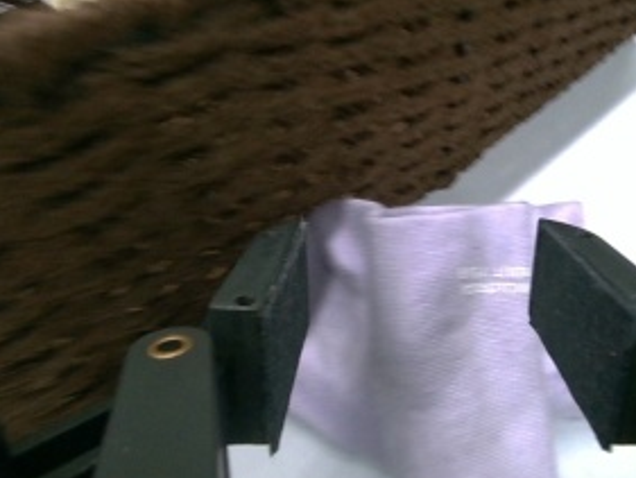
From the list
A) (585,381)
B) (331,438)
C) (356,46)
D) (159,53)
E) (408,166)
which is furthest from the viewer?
(408,166)

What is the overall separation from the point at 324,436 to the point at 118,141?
0.363ft

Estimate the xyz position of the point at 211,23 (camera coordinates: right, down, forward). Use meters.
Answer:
(-0.021, -0.044, 0.101)

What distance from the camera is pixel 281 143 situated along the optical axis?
0.137 m

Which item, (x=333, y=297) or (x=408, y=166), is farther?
(x=408, y=166)

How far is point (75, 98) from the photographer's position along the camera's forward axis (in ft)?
0.309

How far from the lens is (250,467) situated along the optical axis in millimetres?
158

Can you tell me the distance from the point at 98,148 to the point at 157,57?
0.072 feet

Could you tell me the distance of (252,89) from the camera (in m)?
0.118

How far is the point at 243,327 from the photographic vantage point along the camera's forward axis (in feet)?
0.238

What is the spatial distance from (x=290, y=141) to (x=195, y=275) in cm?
4.8

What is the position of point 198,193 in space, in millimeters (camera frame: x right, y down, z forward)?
(-30, -12, 129)

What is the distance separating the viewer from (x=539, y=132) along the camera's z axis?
9.27 inches

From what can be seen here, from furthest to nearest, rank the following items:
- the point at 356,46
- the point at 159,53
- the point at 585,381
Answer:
the point at 356,46 → the point at 159,53 → the point at 585,381

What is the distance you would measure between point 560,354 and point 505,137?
17.2 cm

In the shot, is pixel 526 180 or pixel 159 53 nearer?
pixel 159 53

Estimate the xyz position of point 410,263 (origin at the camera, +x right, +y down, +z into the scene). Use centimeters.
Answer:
(2.9, 0.8, 15.2)

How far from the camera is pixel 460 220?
155 millimetres

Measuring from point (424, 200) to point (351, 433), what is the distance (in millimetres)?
104

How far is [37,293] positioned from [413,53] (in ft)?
0.394

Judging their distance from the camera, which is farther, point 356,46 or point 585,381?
point 356,46

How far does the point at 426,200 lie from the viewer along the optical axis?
21.5cm

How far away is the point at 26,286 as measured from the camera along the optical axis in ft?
0.376
